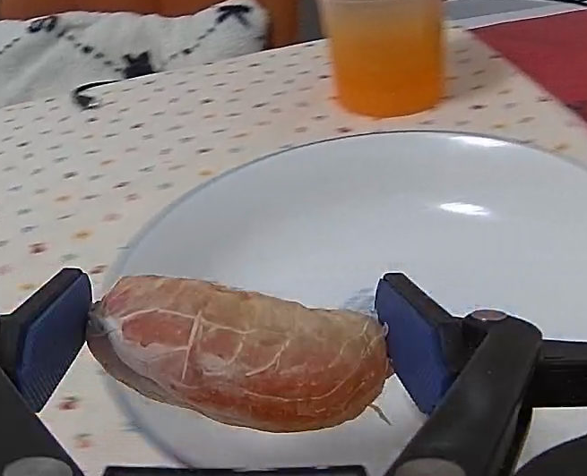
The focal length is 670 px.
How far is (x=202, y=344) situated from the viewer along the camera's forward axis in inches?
4.76

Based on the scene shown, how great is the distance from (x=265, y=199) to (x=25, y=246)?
0.459ft

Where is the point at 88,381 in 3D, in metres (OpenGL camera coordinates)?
(-0.080, -0.059, -0.255)

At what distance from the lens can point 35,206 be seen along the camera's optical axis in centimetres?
37.9

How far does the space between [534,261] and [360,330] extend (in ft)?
0.525

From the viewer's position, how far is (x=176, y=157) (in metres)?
0.409

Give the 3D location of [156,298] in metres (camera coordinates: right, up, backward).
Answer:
(-0.026, -0.012, -0.127)

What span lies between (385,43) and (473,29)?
18.5cm

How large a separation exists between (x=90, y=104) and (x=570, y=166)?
37.4 centimetres

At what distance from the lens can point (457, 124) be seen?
39.7 cm

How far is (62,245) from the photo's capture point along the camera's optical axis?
34.1 centimetres

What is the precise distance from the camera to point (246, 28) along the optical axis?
2.653 feet

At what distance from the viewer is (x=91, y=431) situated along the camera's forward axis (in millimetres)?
233

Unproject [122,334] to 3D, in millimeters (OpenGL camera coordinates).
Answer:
(-32, -19, -124)

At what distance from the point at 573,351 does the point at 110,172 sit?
0.352m

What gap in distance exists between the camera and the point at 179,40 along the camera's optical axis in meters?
0.834

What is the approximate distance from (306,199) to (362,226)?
29mm

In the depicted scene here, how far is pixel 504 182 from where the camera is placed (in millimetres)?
285
